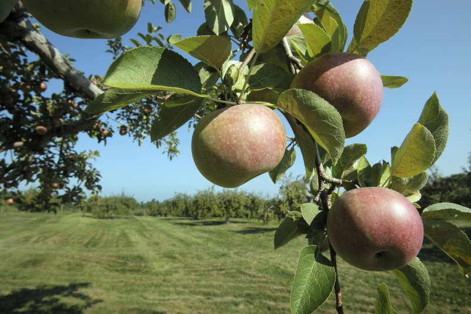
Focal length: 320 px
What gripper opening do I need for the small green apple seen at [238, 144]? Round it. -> Around 0.07 meters
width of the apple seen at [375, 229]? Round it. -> Around 0.08 meters
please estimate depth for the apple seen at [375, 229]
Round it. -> Around 0.26 meters
